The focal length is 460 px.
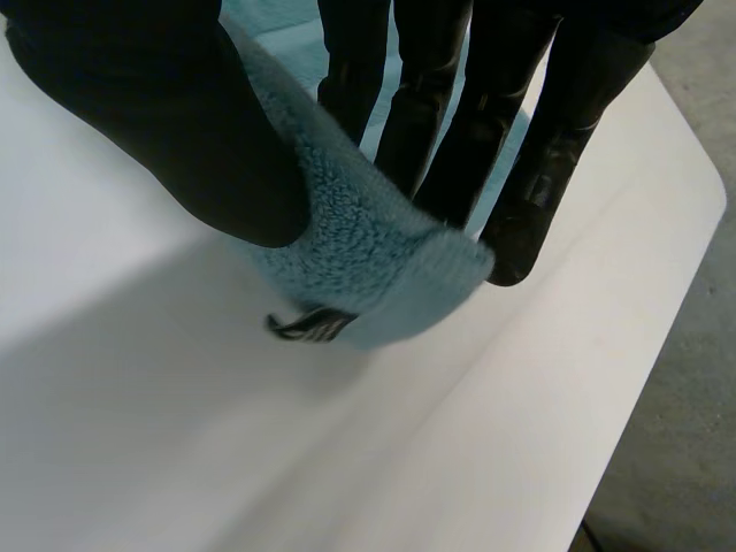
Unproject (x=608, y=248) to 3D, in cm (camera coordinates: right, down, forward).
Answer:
(21.8, -2.1, 40.1)

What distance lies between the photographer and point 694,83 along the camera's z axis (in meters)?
0.58

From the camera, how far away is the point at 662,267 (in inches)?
17.54

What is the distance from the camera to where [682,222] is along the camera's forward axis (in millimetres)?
495

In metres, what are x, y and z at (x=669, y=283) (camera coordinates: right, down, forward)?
(0.302, 0.011, 0.444)

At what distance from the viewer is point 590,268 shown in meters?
0.38

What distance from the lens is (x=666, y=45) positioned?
22.83 inches

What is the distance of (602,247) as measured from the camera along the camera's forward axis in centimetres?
39.6

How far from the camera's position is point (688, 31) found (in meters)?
0.56

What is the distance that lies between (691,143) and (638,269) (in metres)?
0.29

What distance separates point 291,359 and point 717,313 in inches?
29.00

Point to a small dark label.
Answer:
(308, 326)

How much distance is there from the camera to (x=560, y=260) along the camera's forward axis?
0.36 meters
